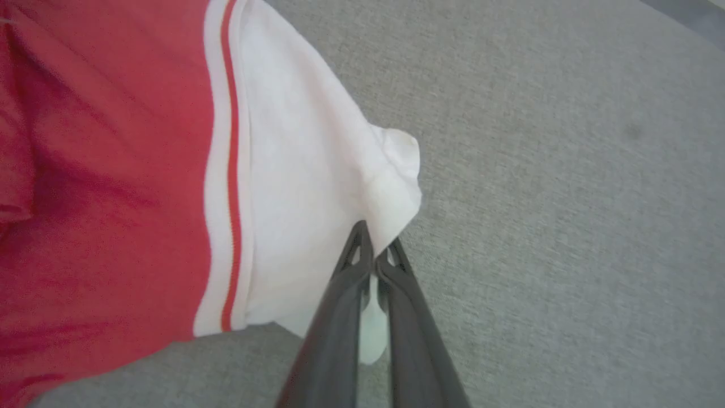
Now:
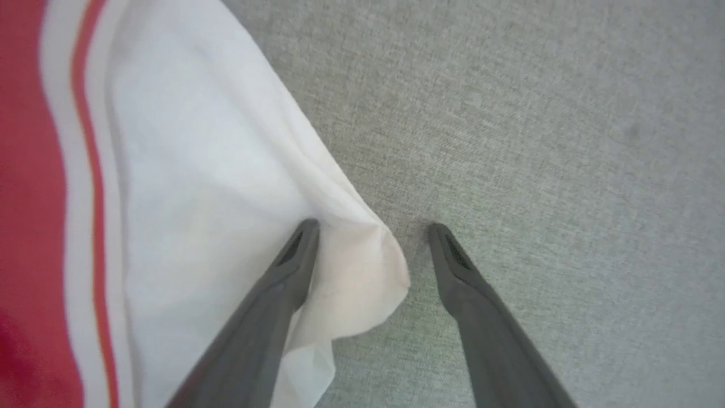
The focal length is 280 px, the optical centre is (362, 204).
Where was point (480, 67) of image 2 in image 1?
[564, 216]
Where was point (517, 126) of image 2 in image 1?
[595, 255]
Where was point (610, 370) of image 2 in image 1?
out of view
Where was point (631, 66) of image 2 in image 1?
[664, 210]
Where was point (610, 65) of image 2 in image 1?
[649, 210]
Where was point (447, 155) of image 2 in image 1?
[550, 276]
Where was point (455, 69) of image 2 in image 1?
[548, 217]
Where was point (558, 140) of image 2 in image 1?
[624, 265]
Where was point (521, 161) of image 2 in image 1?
[602, 281]
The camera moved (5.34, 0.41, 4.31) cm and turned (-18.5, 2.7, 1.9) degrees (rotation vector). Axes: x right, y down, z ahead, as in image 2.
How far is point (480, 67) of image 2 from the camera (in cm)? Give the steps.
Same point in image 1: (564, 216)
Lens distortion: small
With the camera's turn undone = (564, 216) rotated by (18.5, -2.7, -1.9) degrees = (551, 118)
Shift in x = 551 - 480 = 71 px
Pixels from centre = 551 - 362 = 189 px
Depth = (focal length · move right - pixels from centre · move ahead) / shift = (280 · 5.34 - 189 · 4.31) / 71 = (1495.2 - 814.59) / 71 = 680.61 / 71 = 9.6 cm
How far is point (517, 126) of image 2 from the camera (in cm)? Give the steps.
Same point in image 1: (595, 255)
Lens distortion: small
With the camera's turn undone = (595, 255) rotated by (18.5, -2.7, -1.9) degrees = (573, 156)
Shift in x = 573 - 517 = 56 px
Pixels from centre = 573 - 362 = 211 px
Depth = (focal length · move right - pixels from centre · move ahead) / shift = (280 · 5.34 - 211 · 4.31) / 56 = (1495.2 - 909.41) / 56 = 585.79 / 56 = 10.5 cm
